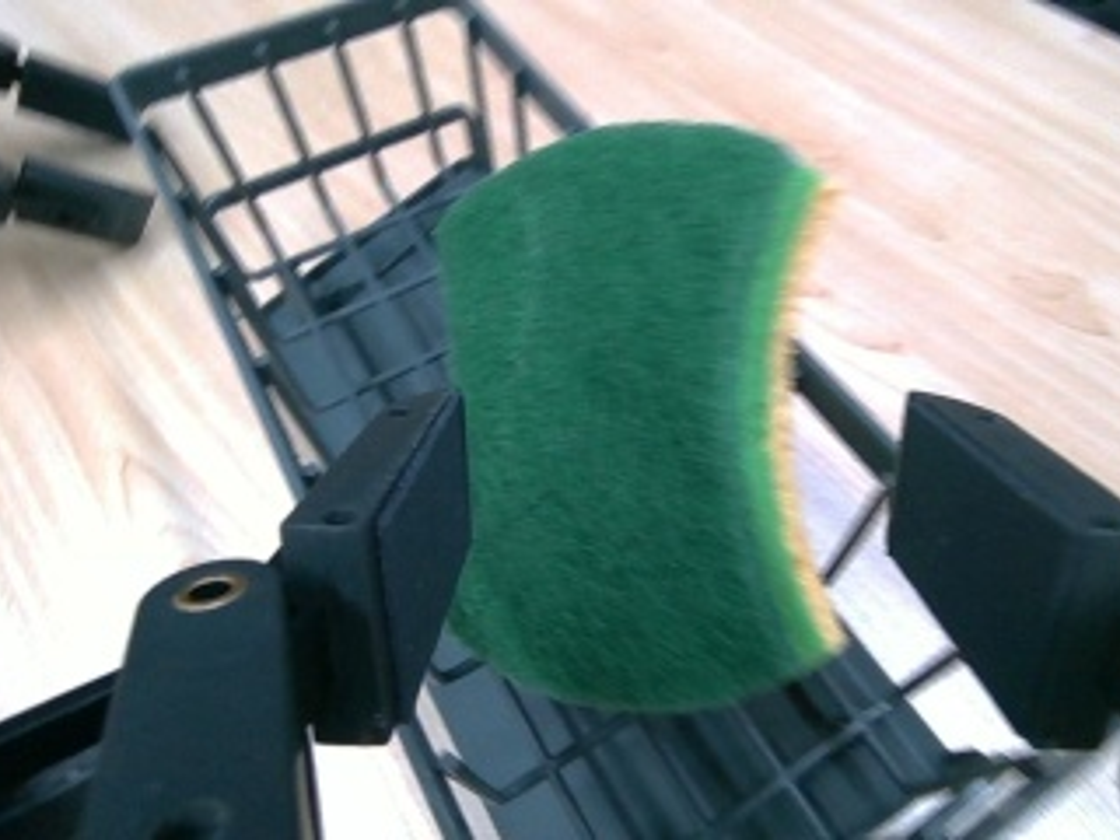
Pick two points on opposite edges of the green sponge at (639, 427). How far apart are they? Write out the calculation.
Actual size: about 10.0 cm
Edges: (635, 124), (644, 711)
Size in the image = sqrt((644 - 635)^2 + (711 - 124)^2) = 587 px
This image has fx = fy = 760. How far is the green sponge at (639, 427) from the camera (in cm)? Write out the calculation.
Depth = focal length * actual size / size in the image = 760 * 10.0 / 587 = 12.9 cm
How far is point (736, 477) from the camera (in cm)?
11.7
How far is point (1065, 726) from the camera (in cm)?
7.3
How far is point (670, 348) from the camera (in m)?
0.123
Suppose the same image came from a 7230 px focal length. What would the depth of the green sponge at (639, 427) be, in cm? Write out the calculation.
Depth = focal length * actual size / size in the image = 7230 * 10.0 / 587 = 123.2 cm
